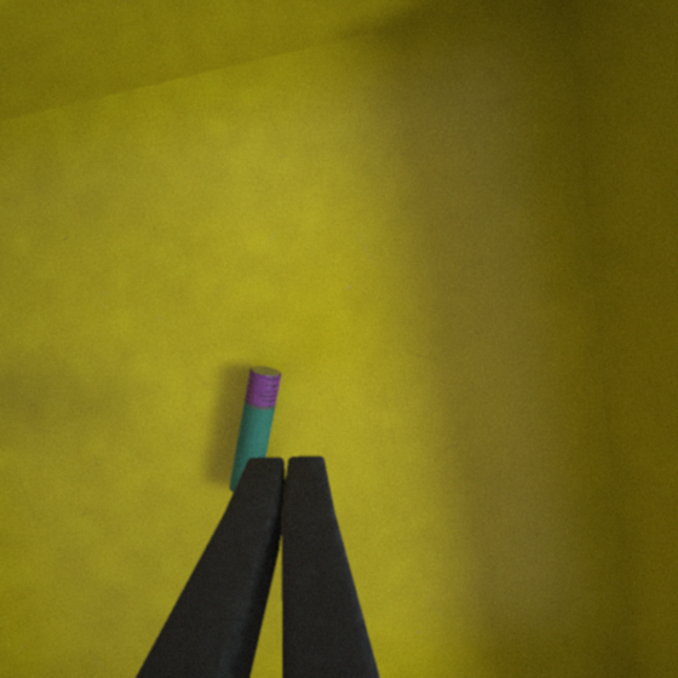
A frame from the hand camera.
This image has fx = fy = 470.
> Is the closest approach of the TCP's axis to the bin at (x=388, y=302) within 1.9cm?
No.
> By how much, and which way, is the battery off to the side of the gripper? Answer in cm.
Close to 1.3cm left.
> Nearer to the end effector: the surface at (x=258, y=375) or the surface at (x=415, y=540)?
That would be the surface at (x=258, y=375).
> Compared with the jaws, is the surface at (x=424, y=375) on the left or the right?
For the surface at (x=424, y=375), it's right.
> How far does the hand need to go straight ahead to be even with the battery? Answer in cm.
I'd say 4.3cm.
